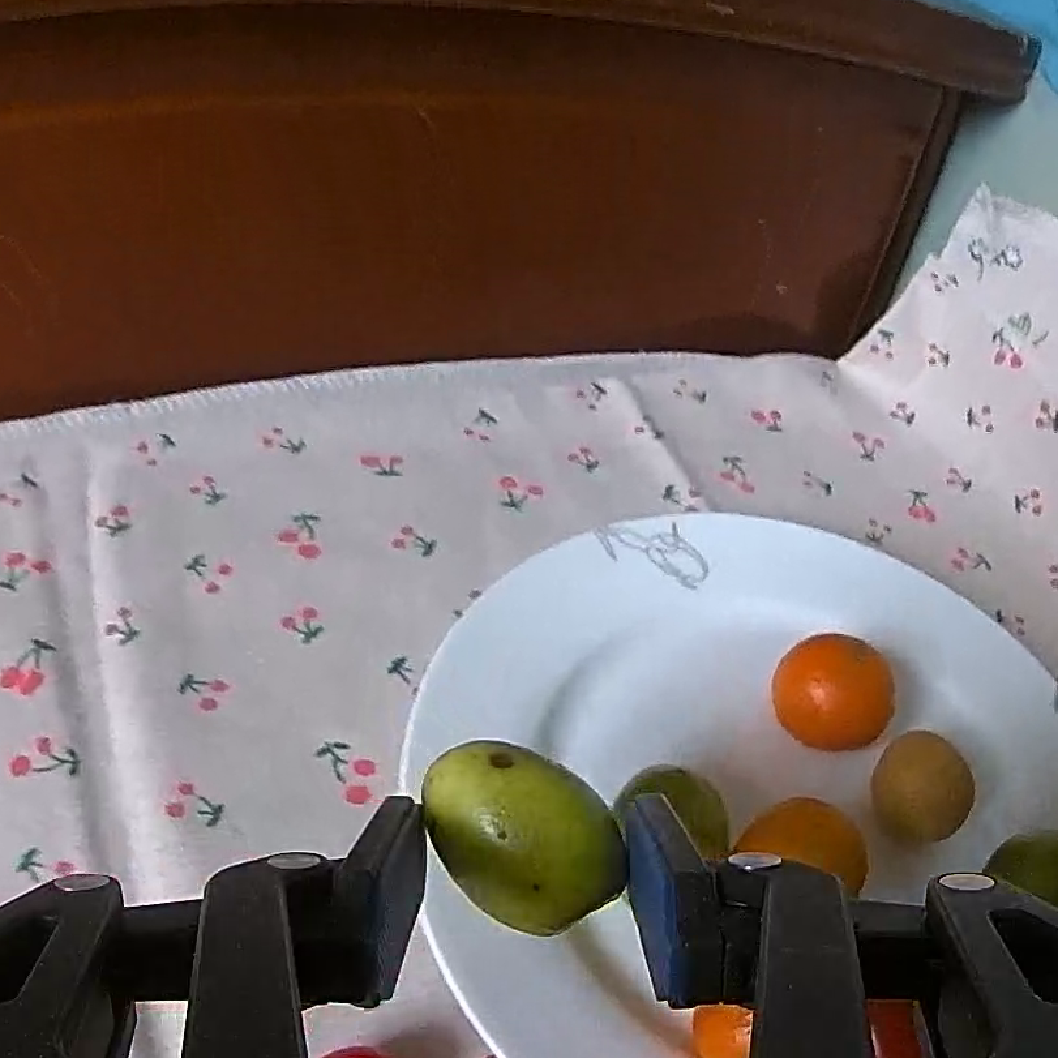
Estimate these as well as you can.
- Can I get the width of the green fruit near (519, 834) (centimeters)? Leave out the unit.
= 2.5
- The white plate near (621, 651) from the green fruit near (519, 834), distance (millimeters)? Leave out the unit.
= 123
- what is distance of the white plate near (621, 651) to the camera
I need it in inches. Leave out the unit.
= 10.3
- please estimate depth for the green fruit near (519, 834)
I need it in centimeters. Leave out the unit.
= 14.2
